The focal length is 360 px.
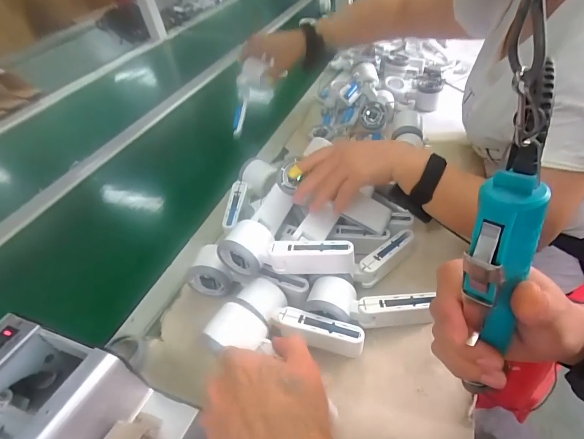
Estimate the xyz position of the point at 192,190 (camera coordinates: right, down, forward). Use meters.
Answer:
(-0.409, -0.118, 1.590)

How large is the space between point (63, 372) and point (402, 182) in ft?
1.34

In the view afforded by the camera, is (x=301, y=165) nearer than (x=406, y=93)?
Yes

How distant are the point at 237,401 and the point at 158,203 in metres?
1.48

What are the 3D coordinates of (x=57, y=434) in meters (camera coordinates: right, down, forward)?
(-0.165, 0.153, 0.264)

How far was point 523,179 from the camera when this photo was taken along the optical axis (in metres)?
0.17

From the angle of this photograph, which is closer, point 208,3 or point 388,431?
point 388,431

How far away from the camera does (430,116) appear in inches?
31.67

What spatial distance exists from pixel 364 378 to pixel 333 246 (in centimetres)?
15.5

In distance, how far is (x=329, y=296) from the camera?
1.438 feet

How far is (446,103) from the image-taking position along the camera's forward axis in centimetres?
78.5

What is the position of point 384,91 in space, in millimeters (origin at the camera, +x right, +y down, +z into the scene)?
(202, -272, 776)

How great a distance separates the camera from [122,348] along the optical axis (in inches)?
18.14

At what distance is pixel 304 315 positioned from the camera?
412mm

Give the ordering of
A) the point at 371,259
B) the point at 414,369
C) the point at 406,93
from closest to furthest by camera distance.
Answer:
1. the point at 414,369
2. the point at 371,259
3. the point at 406,93

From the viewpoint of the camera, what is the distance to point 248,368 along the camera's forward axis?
0.911 feet

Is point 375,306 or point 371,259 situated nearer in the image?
point 375,306

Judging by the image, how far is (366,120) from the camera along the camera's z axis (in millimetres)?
715

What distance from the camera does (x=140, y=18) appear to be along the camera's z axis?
4.377 feet

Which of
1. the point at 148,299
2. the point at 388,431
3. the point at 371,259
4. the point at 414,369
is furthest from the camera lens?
the point at 148,299

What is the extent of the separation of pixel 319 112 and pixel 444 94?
0.28 metres

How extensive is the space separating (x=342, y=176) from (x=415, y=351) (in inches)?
9.11

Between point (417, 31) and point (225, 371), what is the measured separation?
734 mm
